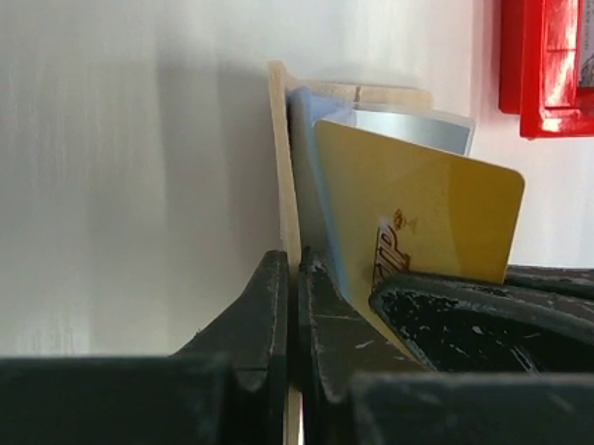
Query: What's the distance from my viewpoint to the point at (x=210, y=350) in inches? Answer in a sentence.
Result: The photo places the point at (x=210, y=350) at a depth of 3.2 inches.
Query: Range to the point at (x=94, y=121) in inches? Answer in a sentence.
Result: From where the picture was taken, the point at (x=94, y=121) is about 5.5 inches away.
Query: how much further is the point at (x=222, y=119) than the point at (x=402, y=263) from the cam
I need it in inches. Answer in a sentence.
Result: The depth gap between the point at (x=402, y=263) and the farther point at (x=222, y=119) is 1.4 inches.
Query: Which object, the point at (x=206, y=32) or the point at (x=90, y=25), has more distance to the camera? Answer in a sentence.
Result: Of the point at (x=206, y=32) and the point at (x=90, y=25), the more distant from the viewpoint is the point at (x=206, y=32).
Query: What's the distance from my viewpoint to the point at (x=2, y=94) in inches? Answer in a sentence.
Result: The point at (x=2, y=94) has a depth from the camera of 4.8 inches.
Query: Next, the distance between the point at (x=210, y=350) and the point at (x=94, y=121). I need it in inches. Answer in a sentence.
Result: The 3D distance between the point at (x=210, y=350) and the point at (x=94, y=121) comes to 3.3 inches.
